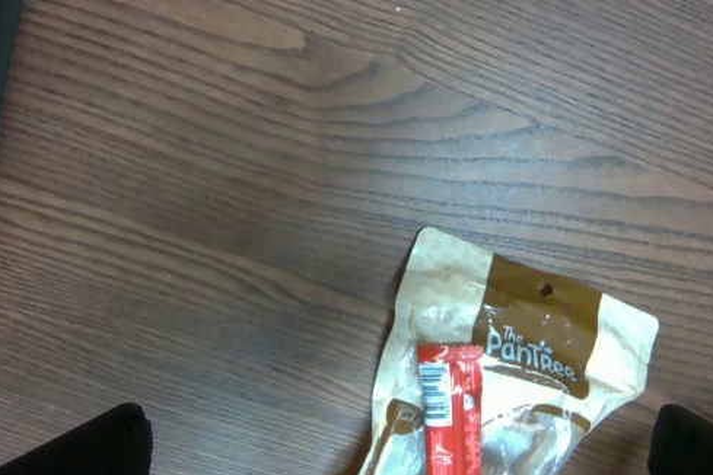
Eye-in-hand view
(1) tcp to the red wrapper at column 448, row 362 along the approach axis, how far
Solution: The red wrapper is 12.6 centimetres ahead.
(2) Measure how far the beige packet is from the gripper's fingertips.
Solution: 18.8 centimetres, roughly.
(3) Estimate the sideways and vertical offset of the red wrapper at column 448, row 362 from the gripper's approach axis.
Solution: It's 2.9 centimetres to the right and 8.1 centimetres down in the gripper's frame.
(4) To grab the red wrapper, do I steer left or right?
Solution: From what I can see, right.
